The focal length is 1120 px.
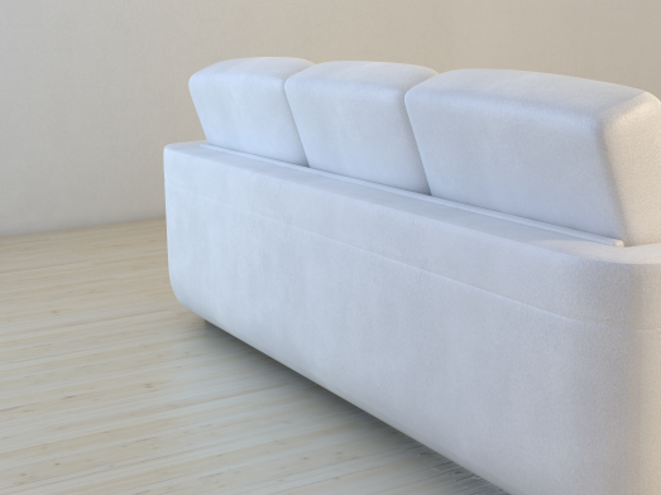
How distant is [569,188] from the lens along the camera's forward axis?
204 cm

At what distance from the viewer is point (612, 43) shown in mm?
6722

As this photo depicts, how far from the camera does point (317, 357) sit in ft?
9.07

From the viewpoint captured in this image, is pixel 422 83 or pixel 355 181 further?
pixel 355 181

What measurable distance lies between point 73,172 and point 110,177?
0.59 ft

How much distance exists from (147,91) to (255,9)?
700mm

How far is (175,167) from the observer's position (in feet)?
11.3

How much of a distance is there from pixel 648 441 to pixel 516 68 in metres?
4.74

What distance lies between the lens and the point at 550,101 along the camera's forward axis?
203 cm

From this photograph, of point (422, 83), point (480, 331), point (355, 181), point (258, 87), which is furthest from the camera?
point (258, 87)

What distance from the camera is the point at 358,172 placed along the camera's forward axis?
273cm

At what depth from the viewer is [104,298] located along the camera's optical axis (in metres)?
3.97

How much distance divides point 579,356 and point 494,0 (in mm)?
4630

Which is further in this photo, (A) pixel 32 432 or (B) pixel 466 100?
(A) pixel 32 432

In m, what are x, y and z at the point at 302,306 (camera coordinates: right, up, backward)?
(-0.07, -0.14, -2.80)

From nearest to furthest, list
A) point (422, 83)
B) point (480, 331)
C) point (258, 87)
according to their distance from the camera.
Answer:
point (480, 331), point (422, 83), point (258, 87)

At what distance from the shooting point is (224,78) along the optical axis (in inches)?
127

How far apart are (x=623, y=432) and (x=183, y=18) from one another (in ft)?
12.9

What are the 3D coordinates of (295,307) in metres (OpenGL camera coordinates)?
(-0.09, -0.15, -2.84)

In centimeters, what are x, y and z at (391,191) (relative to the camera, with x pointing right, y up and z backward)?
(14, 13, -257)

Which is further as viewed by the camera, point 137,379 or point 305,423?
point 137,379

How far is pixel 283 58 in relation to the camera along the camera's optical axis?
10.2ft

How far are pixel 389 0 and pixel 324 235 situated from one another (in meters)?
3.51
